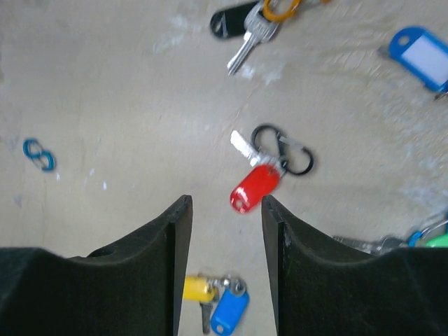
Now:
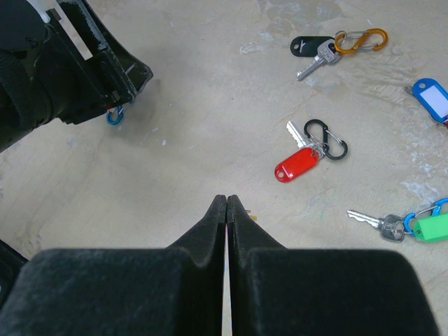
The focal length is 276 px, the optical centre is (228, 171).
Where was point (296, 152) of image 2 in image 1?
[250, 173]
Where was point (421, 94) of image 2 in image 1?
[405, 53]
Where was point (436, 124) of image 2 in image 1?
[435, 95]
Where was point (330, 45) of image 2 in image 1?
[259, 12]
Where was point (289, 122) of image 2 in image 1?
[233, 134]
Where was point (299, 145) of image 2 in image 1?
[252, 163]
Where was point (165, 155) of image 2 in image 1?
[110, 200]
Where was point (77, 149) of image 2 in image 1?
[27, 207]
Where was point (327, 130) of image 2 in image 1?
[282, 137]
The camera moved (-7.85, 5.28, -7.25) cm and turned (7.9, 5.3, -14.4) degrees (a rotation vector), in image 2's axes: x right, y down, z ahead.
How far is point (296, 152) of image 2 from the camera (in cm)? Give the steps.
Same point in image 1: (250, 173)
Lens distortion: small
Corrected for the turn = (250, 173) rotated by (-7.9, -5.3, 14.4) degrees = (219, 213)
Parallax in x = 219 - 296 = -77 px
Pixels from centre = 219 - 228 = -9 px
Depth = (focal length * move right - pixels from centre * move ahead) / parallax = (276 * (-7.85) - (-9) * (-7.25)) / (-77) = (-2166.6 - 65.25) / (-77) = -2231.85 / (-77) = 29.0 cm
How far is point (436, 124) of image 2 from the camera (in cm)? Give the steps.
Same point in image 1: (435, 95)
Lens distortion: small
Corrected for the turn = (435, 95) rotated by (-7.9, -5.3, 14.4) degrees = (402, 184)
Parallax in y = 184 - 124 = 60 px
Pixels from centre = 184 - 171 = 13 px
Depth = (focal length * move down - pixels from centre * move ahead) / parallax = (276 * 5.28 - 13 * (-7.25)) / 60 = (1457.28 - (-94.25)) / 60 = 1551.53 / 60 = 25.9 cm
